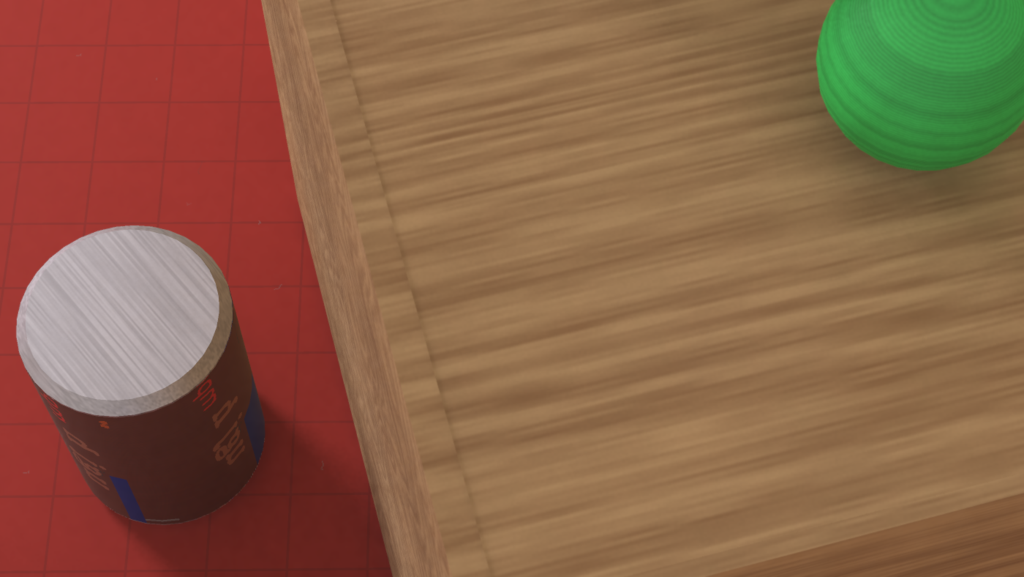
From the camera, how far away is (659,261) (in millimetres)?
374

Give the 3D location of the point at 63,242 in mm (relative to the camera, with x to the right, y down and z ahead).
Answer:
(-189, -20, 742)

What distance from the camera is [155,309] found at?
1.980 ft

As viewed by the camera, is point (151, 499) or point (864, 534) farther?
point (151, 499)

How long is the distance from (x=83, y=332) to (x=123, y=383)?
0.080ft

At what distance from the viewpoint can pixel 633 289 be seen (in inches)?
14.58

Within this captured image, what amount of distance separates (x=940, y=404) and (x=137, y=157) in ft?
1.579

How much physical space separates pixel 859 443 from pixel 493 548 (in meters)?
0.077

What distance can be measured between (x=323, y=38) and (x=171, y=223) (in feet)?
1.192

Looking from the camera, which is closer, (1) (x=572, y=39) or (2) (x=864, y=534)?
(2) (x=864, y=534)

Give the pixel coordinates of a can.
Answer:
(144, 372)

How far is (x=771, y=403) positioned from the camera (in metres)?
0.358

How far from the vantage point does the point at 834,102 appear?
366 millimetres

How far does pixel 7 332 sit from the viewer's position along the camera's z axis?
0.721m

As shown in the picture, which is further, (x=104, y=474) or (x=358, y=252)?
(x=104, y=474)

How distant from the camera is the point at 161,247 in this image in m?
0.615

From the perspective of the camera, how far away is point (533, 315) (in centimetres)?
36.7

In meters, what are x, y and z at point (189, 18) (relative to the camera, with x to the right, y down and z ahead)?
(-0.146, -0.122, 0.798)
